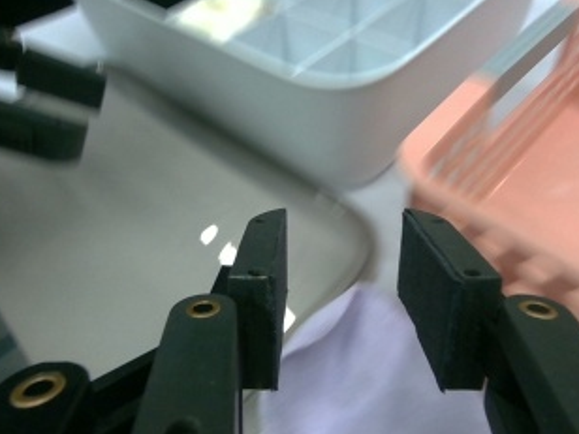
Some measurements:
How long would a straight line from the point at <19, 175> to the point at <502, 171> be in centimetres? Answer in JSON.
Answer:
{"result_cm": 30.7}
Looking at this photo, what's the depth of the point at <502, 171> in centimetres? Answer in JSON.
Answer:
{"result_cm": 22.3}
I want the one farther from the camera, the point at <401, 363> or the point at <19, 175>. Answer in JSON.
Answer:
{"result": "point at <19, 175>"}
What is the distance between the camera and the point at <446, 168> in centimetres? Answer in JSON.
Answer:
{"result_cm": 15.8}
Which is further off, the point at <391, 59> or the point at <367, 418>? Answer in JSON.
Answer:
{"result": "point at <391, 59>"}
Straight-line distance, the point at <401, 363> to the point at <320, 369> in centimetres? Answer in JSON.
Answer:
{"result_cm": 3.5}
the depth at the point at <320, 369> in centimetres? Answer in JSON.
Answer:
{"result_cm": 17.7}
